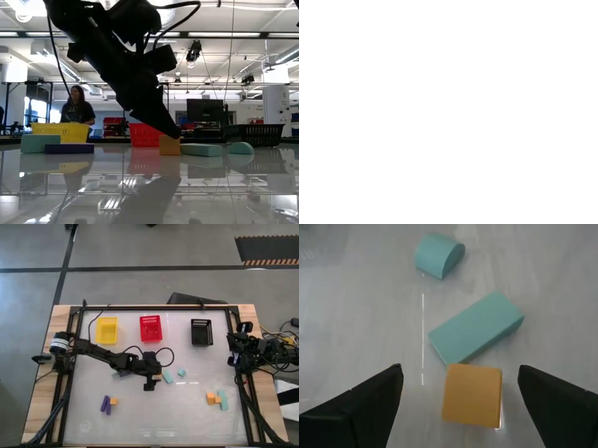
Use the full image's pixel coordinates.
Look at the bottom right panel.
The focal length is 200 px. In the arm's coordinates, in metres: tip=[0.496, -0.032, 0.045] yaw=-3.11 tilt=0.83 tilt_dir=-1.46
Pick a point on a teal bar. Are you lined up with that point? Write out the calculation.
Teal bar: at (476, 326)
Where the gripper would land if it went straight down: (462, 372)
Gap right in the picture ≈ 0.010 m
Gap up in the picture ≈ 0.035 m
Picture right, in the arm's axes = (cos(yaw), sin(yaw)) = (cos(-3.11), sin(-3.11)) = (-1.000, -0.032)
Picture up, in the arm's axes = (-sin(yaw), cos(yaw)) = (0.032, -1.000)
Move = gap right · picture right + gap up · picture up = 0.010 · (-1.000, -0.032) + 0.035 · (0.032, -1.000) = (-0.009, -0.035) m
Goal = tip + move = (0.496, -0.032) + (-0.009, -0.035) = (0.487, -0.067) m
Length of the move = √((-0.009)² + (-0.035)²) = 0.036 m
Lined up (within 0.02 m)? 0.036 ≥ 0.02, so no
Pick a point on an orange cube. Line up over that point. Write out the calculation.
Orange cube: at (472, 395)
Where the gripper would land if it went straight down: (462, 372)
Gap right in the picture ≈ 0.005 m
Gap up in the picture ≈ -0.012 m
Picture right, in the arm's axes = (cos(yaw), sin(yaw)) = (cos(-3.11), sin(-3.11)) = (-1.000, -0.032)
Picture up, in the arm's axes = (-sin(yaw), cos(yaw)) = (0.032, -1.000)
Move = gap right · picture right + gap up · picture up = 0.005 · (-1.000, -0.032) + (-0.012) · (0.032, -1.000) = (-0.005, 0.012) m
Goal = tip + move = (0.496, -0.032) + (-0.005, 0.012) = (0.491, -0.020) m
Length of the move = √((-0.005)² + 0.012²) = 0.013 m
Lined up to begin with (within 0.02 m)? 0.013 < 0.02, so yes
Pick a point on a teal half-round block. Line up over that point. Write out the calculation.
Teal half-round block: at (438, 255)
Where the gripper would land if it went straight down: (462, 372)
Gap right in the picture ≈ -0.014 m
Gap up in the picture ≈ 0.095 m
Picture right, in the arm's axes = (cos(yaw), sin(yaw)) = (cos(-3.11), sin(-3.11)) = (-1.000, -0.032)
Picture up, in the arm's axes = (-sin(yaw), cos(yaw)) = (0.032, -1.000)
Move = gap right · picture right + gap up · picture up = -0.014 · (-1.000, -0.032) + 0.095 · (0.032, -1.000) = (0.017, -0.095) m
Goal = tip + move = (0.496, -0.032) + (0.017, -0.095) = (0.513, -0.127) m
Length of the move = √(0.017² + (-0.095)²) = 0.097 m
Lined up to begin with (within 0.02 m)? 0.097 ≥ 0.02, so no
